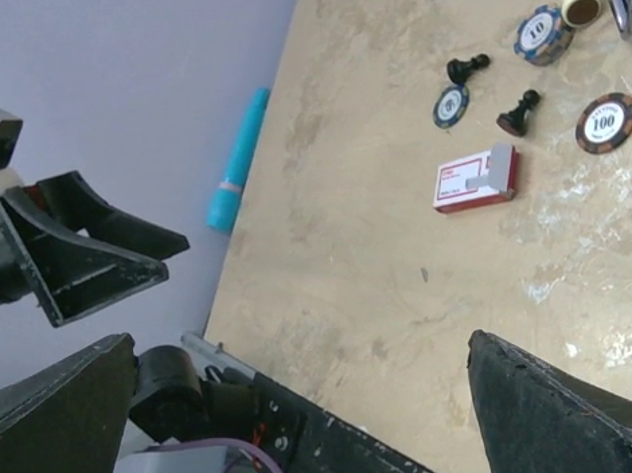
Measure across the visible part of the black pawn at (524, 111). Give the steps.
Real size ≈ 3.3 cm
Opposite edges: (506, 130), (539, 97)
Size in pixels = √((539 − 506)² + (130 − 97)²) = 47 px
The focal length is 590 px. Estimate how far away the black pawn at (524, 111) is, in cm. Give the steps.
Depth = focal length × real size / size in pixels = 590 × 3.3 / 47 = 41.4 cm
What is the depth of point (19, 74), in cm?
76.1
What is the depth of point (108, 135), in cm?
82.3
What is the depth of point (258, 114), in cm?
90.3
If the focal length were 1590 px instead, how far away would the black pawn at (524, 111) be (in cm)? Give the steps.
Depth = focal length × real size / size in pixels = 1590 × 3.3 / 47 = 111.6 cm
